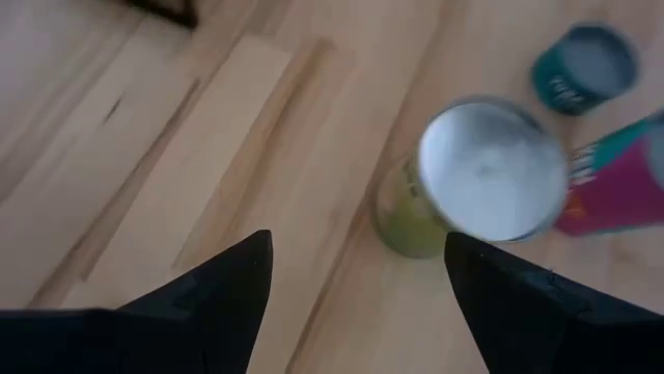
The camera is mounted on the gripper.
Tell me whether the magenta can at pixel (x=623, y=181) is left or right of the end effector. right
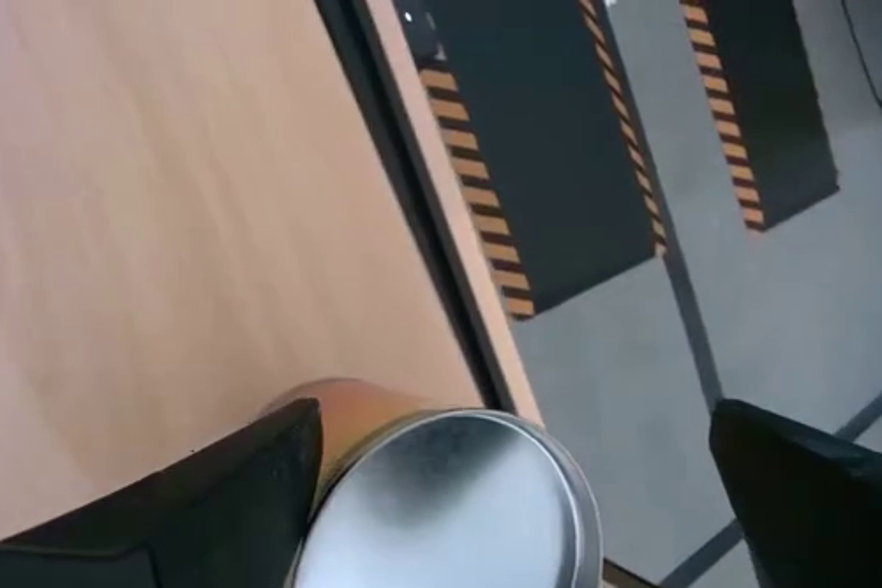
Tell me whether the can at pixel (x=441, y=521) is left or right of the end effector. left
